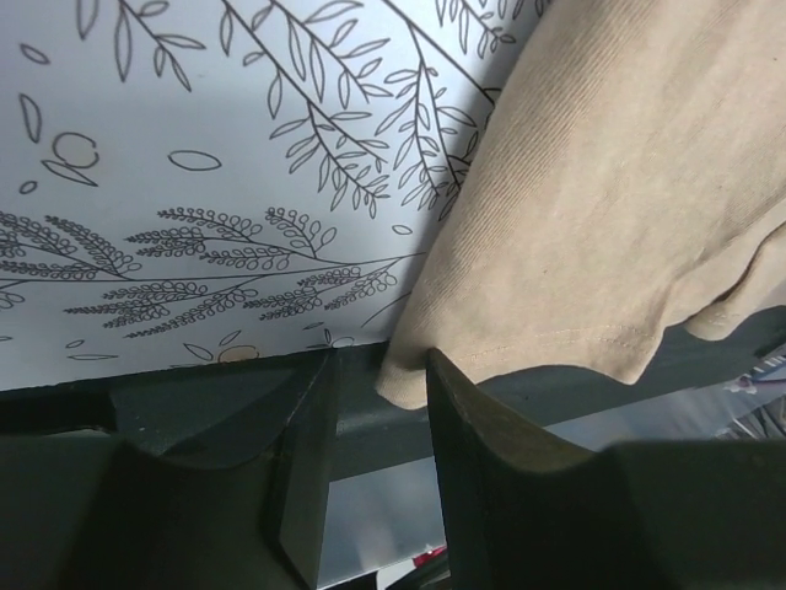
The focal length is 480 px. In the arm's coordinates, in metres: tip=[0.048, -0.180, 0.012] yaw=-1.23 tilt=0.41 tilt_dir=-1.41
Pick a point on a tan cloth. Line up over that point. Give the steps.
Tan cloth: at (620, 208)
Spot straight below the gripper: (378, 357)
Gap right in the image: about 0.066 m
Gap up in the image: about 0.043 m
Image right, in the arm's axes = (cos(yaw), sin(yaw)) = (cos(-1.23), sin(-1.23)) = (0.334, -0.942)
Image up, in the arm's axes = (-sin(yaw), cos(yaw)) = (0.942, 0.334)
Move = gap right * image right + gap up * image up = 0.066 * (0.334, -0.942) + 0.043 * (0.942, 0.334) = (0.063, -0.048) m
Goal = tip + move = (0.048, -0.180) + (0.063, -0.048) = (0.111, -0.228) m
Length of the move = sqrt(0.063^2 + (-0.048)^2) = 0.079 m
Lined up before the move (within 0.02 m)? 0.079 >= 0.02, so no
